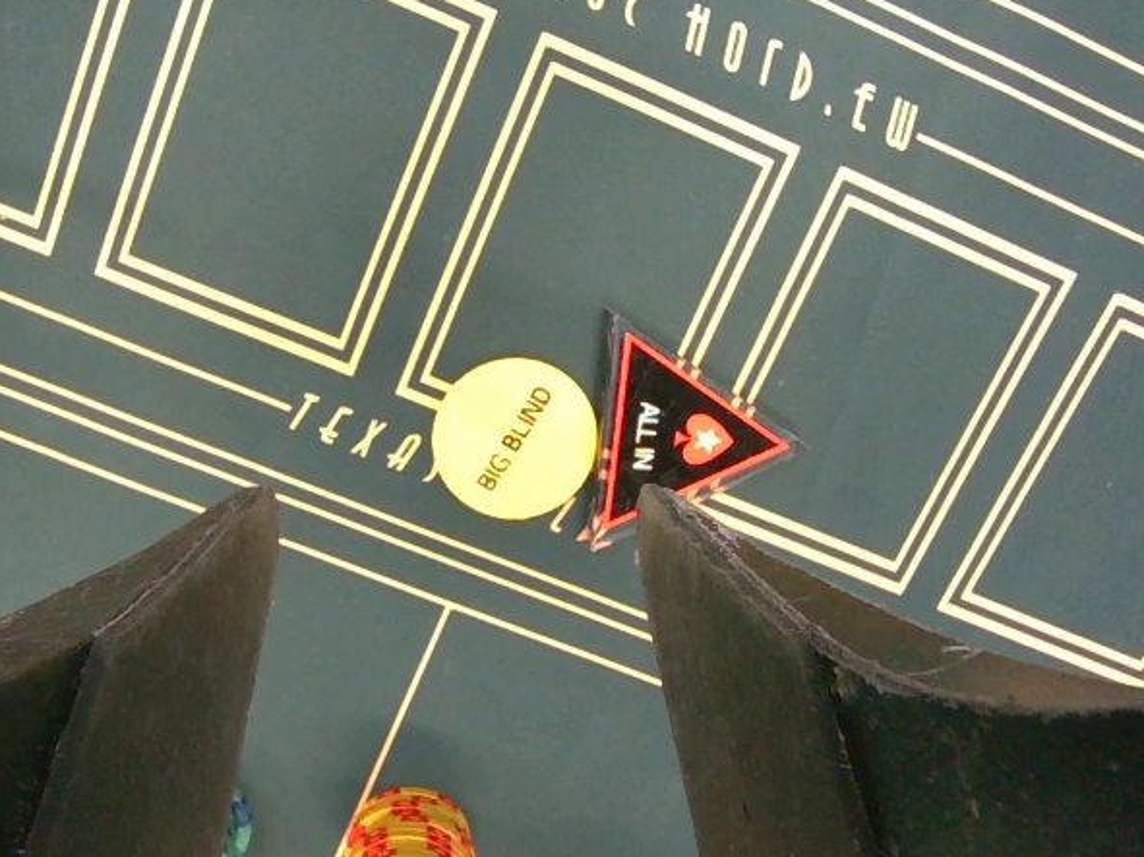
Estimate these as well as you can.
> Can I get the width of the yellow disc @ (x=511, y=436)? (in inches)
Looks like 1.9in.
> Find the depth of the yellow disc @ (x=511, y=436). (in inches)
It's 9.7in away.
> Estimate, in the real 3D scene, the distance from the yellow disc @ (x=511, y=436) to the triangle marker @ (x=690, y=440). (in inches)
Just about 2.0in.
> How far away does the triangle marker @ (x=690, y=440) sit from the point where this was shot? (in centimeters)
The triangle marker @ (x=690, y=440) sits about 24.3cm away.
